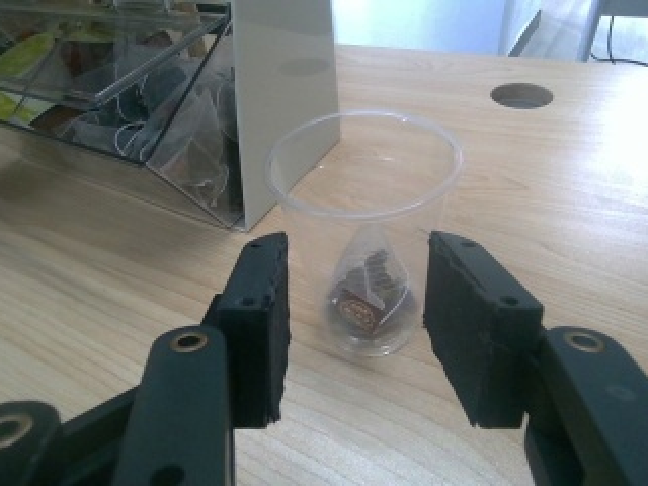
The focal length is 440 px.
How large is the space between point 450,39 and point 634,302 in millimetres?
1760

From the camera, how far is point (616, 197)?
0.270 metres

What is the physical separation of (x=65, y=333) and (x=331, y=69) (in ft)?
0.775

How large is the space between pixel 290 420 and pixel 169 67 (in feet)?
0.721

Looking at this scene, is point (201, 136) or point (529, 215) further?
point (529, 215)

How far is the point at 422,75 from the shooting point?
0.429m

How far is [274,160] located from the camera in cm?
16.3

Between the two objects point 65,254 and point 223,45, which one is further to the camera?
point 65,254

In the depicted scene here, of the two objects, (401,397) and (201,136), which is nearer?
(401,397)

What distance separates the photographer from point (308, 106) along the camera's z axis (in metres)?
0.298

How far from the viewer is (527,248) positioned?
0.246 meters

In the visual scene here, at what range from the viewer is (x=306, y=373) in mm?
202

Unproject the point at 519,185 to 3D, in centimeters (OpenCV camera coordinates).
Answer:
(12.8, -3.8, 28.8)

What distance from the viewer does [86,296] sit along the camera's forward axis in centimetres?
25.2

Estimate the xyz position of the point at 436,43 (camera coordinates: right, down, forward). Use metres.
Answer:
(0.449, -0.797, 1.753)

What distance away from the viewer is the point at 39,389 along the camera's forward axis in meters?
0.209

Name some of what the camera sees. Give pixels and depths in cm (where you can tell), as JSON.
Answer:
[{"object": "clear plastic cup", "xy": [363, 203]}, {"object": "tea bag", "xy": [365, 290], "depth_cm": 17.4}]

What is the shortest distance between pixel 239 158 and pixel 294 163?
77 mm
